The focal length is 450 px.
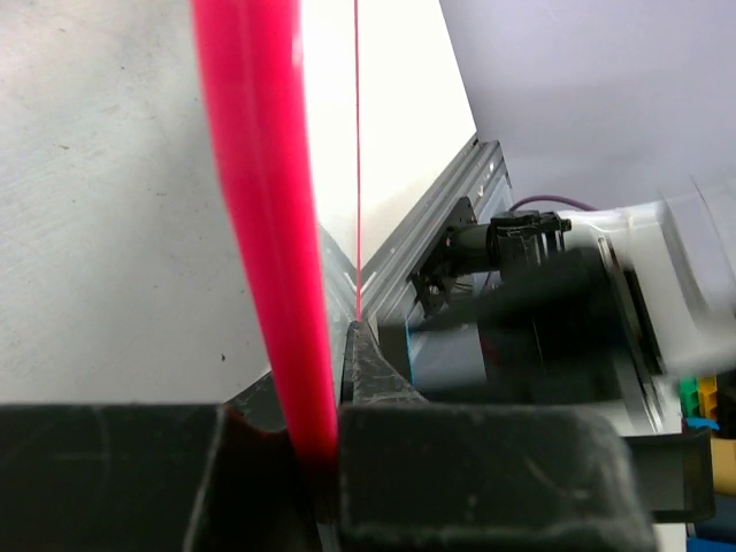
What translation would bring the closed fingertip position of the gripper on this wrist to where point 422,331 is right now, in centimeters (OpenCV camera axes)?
(3.8, 1.0, 8.3)

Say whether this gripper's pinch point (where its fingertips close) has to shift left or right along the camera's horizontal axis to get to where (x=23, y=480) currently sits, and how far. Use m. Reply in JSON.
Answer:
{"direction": "left", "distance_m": 0.018}

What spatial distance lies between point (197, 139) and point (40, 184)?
104 mm

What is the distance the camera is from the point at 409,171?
539 mm

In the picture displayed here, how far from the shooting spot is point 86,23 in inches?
9.90

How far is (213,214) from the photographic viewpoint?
31.2cm

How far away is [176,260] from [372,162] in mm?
253

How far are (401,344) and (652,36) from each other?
634 millimetres

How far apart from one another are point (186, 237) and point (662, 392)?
0.892ft

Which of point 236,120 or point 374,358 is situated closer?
point 236,120

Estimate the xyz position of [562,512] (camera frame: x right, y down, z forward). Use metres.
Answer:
(0.014, 0.016, 0.030)

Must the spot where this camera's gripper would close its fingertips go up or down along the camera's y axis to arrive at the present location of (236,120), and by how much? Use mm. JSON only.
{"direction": "up", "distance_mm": 31}

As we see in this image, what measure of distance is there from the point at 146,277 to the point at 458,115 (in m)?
0.539

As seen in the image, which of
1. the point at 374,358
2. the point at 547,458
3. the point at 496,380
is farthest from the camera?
the point at 496,380

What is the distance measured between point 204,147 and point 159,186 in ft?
0.154

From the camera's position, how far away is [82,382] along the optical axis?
239mm

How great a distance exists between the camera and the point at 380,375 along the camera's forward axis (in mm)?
97

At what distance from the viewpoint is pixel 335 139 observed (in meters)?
0.427

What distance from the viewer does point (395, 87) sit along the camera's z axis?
522 millimetres

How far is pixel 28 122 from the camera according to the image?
0.226 metres

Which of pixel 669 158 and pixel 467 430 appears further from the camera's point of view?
pixel 669 158

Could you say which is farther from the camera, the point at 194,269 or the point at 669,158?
the point at 669,158

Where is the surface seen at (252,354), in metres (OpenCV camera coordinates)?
(-0.079, 0.055, 0.333)

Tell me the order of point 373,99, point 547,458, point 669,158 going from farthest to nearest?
point 669,158 > point 373,99 > point 547,458

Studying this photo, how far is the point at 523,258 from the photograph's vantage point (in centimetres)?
50.5

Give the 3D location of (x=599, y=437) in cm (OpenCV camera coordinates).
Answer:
(1.8, 1.2, 3.3)

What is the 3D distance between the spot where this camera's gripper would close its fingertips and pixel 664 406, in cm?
13.7
